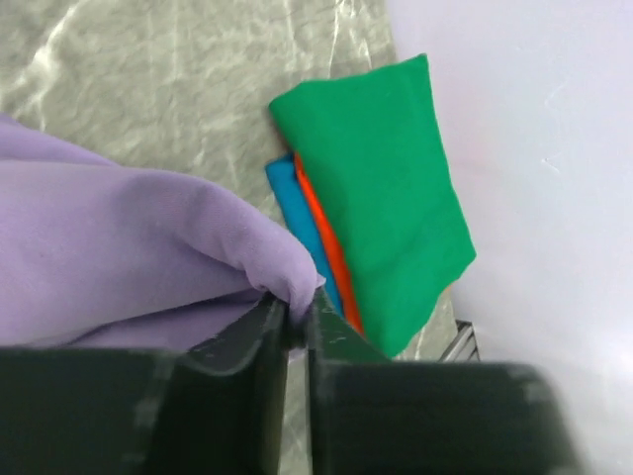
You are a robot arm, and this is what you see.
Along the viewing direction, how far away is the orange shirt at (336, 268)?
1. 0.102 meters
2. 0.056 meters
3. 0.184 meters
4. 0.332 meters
4
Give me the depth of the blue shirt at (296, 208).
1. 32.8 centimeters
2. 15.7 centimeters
1
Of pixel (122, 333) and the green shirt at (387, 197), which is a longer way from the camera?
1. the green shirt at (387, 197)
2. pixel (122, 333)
1
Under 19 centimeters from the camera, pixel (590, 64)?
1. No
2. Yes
1
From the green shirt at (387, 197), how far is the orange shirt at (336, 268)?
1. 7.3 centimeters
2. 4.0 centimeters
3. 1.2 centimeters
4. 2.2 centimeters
1
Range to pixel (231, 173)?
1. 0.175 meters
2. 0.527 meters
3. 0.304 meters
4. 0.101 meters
3
